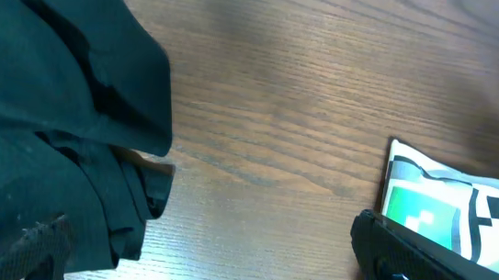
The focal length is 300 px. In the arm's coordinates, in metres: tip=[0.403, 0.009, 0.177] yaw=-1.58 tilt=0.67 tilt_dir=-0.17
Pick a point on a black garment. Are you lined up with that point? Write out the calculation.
Black garment: pixel (44, 81)
Going straight down, the gripper lands at: (187, 198)
Gap right in the image ≈ -0.112 m
Gap up in the image ≈ 0.089 m
Image right, in the arm's axes = (cos(yaw), sin(yaw)) = (cos(-1.58), sin(-1.58)) = (-0.009, -1.000)
Image up, in the arm's axes = (-sin(yaw), cos(yaw)) = (1.000, -0.009)
Move = gap right × image right + gap up × image up = -0.112 × (-0.009, -1.000) + 0.089 × (1.000, -0.009) = (0.090, 0.111) m
Target = tip + move = (0.403, 0.009) + (0.090, 0.111) = (0.493, 0.120) m
Length of the move = √(0.090² + 0.111²) = 0.143 m
Lined up (within 0.02 m)? 0.143 ≥ 0.02, so no
